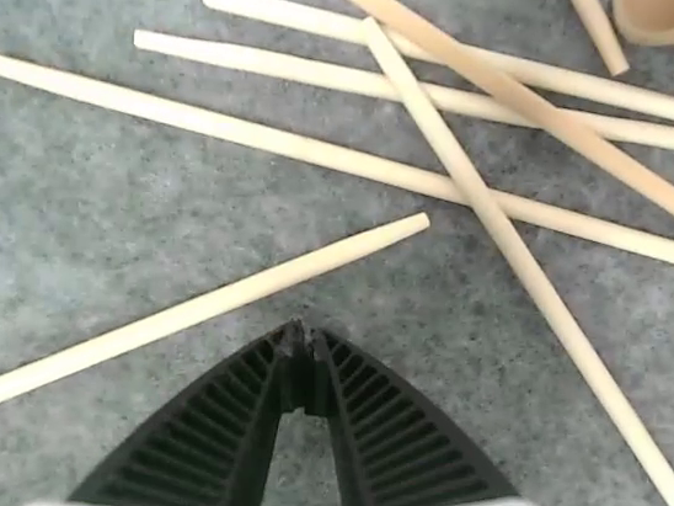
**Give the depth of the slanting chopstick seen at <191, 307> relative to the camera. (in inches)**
The camera is 5.3 in from the slanting chopstick seen at <191, 307>.

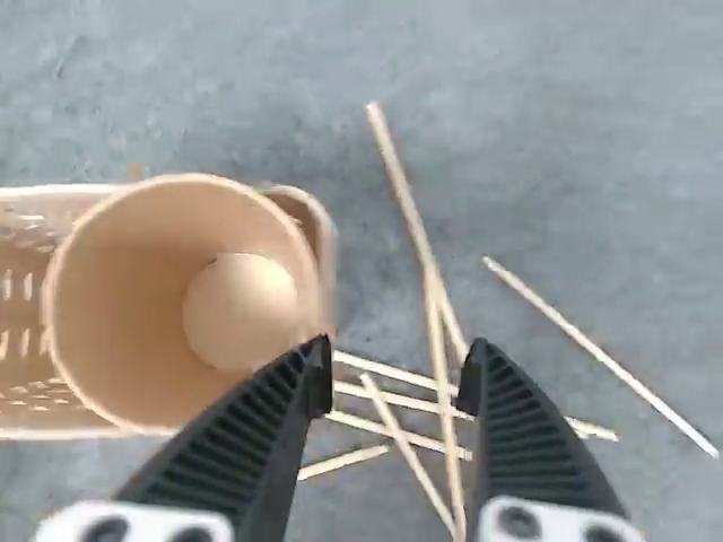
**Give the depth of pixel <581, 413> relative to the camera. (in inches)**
The camera is 12.5 in from pixel <581, 413>.

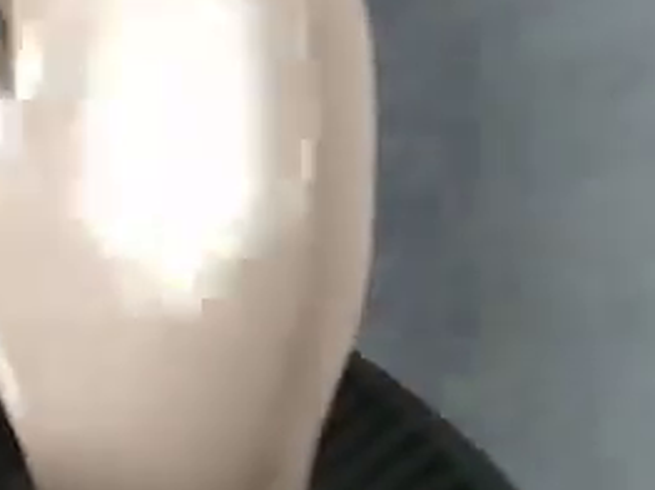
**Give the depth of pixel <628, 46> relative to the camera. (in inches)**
The camera is 10.7 in from pixel <628, 46>.

